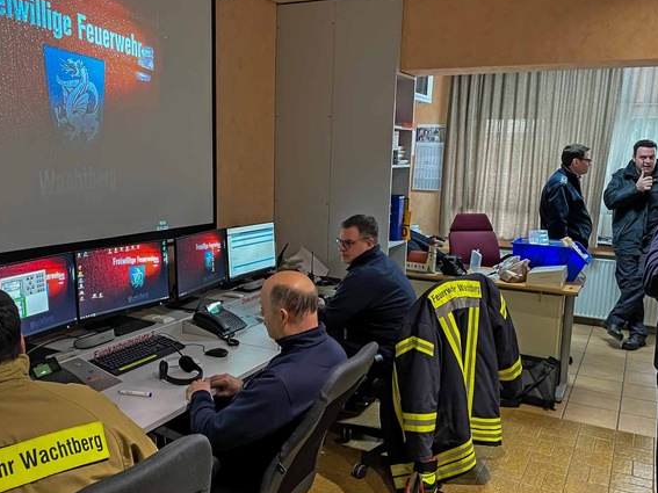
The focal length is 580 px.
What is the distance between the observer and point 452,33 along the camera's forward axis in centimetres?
389

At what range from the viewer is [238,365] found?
248 centimetres

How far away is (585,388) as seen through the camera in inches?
166

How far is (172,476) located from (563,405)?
11.1 feet

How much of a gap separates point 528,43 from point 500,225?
248cm

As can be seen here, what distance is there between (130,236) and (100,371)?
1.05m

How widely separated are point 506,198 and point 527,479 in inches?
134

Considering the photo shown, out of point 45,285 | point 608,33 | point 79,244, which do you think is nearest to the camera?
point 45,285

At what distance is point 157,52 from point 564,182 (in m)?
3.15

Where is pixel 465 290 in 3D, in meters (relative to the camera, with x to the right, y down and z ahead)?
(0.63, 0.20, 2.71)

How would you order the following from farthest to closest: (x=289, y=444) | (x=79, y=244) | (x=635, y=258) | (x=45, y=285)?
1. (x=635, y=258)
2. (x=79, y=244)
3. (x=45, y=285)
4. (x=289, y=444)

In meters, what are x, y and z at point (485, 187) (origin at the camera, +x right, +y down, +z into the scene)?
(1.56, -0.59, 5.88)

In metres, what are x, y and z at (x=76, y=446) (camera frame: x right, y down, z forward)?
(-0.54, 0.43, 1.22)

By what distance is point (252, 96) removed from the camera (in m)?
4.10

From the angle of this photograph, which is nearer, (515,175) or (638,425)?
(638,425)

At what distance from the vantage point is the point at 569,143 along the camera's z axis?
18.1ft

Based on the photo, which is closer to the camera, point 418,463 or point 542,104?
point 418,463

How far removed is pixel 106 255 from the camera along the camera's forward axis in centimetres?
260

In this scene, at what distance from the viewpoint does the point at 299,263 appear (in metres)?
4.29

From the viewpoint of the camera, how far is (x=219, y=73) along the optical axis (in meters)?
3.72

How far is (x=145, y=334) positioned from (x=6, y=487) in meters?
1.59

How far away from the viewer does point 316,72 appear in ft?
13.9

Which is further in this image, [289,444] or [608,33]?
[608,33]
